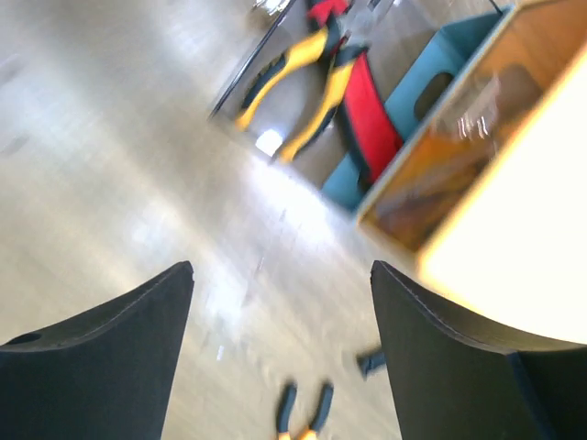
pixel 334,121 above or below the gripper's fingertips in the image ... above
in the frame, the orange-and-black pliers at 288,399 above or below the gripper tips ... below
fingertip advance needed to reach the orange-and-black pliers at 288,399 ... 1.5 cm
